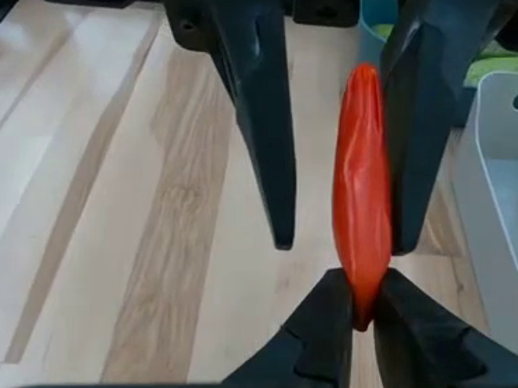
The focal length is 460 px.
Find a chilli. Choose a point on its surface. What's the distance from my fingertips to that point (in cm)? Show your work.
Where the fingertips would meet: at (360, 290), depth ≈ 10.9 cm
Chilli: at (362, 291), depth ≈ 9.6 cm
Ahead = object depth - fingertip depth = 9.6 - 10.9 = -1.3 cm
Right of the fingertips ≈ -0.1 cm
Down from the fingertips ≈ -0.2 cm
Straight-line distance = sqrt(ahead^2 + right^2 + down^2) = sqrt((-1.3)^2 + (-0.1)^2 + (-0.2)^2) = 1.3 cm
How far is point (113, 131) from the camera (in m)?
0.356
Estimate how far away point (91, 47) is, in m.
0.418
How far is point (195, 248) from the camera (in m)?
0.299
